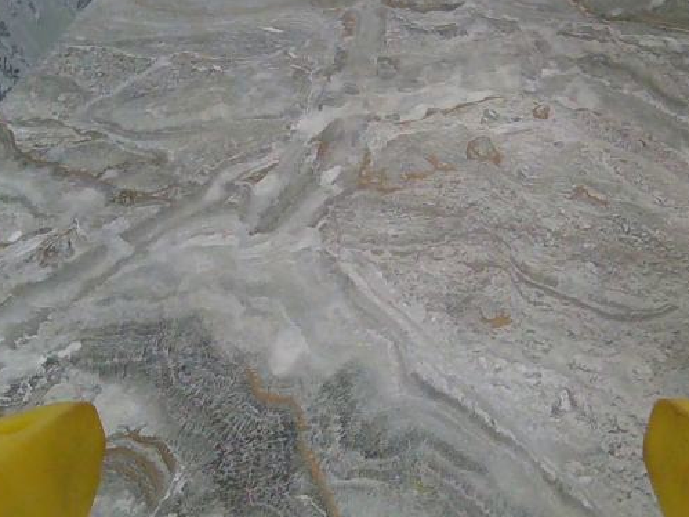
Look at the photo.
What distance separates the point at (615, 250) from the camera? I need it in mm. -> The depth is 178 mm.
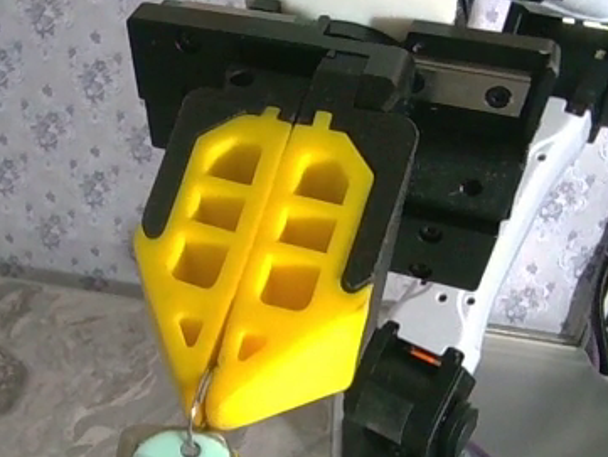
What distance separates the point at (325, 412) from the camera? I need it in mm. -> The depth is 616 mm.
